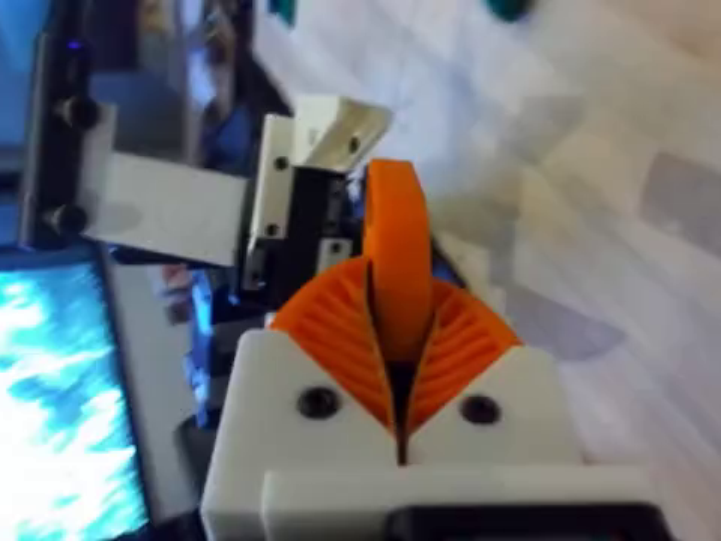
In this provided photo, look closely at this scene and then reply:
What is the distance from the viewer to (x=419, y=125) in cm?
50.5

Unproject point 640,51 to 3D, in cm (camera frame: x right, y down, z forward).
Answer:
(15.5, -12.1, 29.5)

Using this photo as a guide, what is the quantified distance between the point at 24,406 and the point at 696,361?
2571 millimetres

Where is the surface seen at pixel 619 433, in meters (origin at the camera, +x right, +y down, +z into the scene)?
(0.165, 0.104, 0.343)

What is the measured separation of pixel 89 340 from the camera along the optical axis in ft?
7.75

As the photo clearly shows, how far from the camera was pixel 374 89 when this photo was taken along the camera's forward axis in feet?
1.88

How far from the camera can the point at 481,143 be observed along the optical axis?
0.43 metres

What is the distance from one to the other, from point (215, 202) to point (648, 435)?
30.4cm

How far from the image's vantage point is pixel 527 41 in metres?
0.37

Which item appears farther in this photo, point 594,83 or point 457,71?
point 457,71

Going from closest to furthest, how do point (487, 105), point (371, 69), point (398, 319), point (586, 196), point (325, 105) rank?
point (398, 319) → point (325, 105) → point (586, 196) → point (487, 105) → point (371, 69)

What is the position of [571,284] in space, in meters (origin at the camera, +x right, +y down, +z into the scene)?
(0.142, 0.010, 0.363)

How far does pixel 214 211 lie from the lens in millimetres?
356

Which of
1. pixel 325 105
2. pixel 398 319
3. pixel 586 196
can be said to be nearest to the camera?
pixel 398 319

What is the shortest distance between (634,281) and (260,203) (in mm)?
226

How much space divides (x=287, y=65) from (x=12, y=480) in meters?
2.28

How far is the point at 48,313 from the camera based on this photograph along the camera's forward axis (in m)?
2.30

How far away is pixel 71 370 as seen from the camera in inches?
92.43

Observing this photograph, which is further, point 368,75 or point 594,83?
point 368,75

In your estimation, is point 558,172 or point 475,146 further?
point 475,146

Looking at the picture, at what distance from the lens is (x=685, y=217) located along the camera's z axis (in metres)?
0.28

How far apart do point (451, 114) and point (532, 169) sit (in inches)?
4.26

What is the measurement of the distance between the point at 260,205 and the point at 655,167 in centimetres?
22.4
